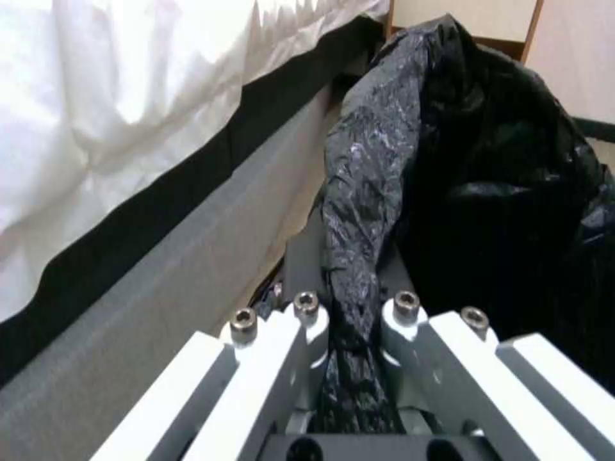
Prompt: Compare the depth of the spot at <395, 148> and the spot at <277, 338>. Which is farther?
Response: the spot at <395, 148>

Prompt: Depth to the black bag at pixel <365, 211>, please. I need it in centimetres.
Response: 10.8 centimeters

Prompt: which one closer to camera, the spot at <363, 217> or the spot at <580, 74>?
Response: the spot at <363, 217>

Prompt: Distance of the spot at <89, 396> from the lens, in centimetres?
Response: 37.1 centimeters

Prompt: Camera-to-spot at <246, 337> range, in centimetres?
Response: 8.8 centimeters

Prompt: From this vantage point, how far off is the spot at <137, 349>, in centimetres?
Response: 41.9 centimeters

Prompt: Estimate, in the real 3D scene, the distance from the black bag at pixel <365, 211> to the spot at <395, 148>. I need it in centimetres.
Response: 2.4 centimeters

